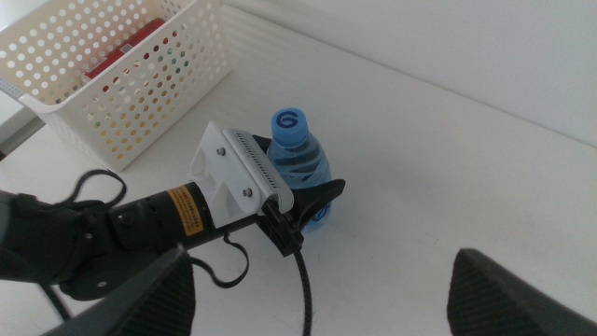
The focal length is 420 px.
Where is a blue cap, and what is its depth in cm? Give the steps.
Location: (289, 119)
Endpoints: (285, 108), (293, 146)
Size in the image = sqrt((293 - 285)^2 + (146 - 108)^2) = 39 px
Physical size ≈ 3.2 cm
Depth = focal length * physical size / size in the image = 420 * 3.2 / 39 = 34.5 cm
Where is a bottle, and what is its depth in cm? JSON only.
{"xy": [295, 150], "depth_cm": 36.9}
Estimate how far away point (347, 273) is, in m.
0.45
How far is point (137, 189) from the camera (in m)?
0.53
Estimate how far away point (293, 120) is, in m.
0.35
